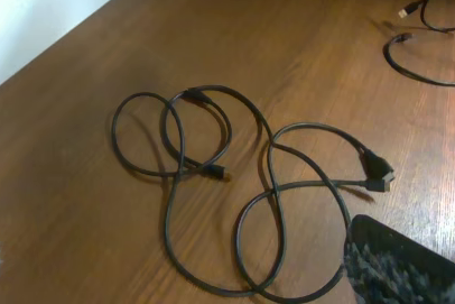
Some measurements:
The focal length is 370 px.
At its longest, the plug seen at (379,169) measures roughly 4.6 cm.
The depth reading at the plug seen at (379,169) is 45.7 cm.
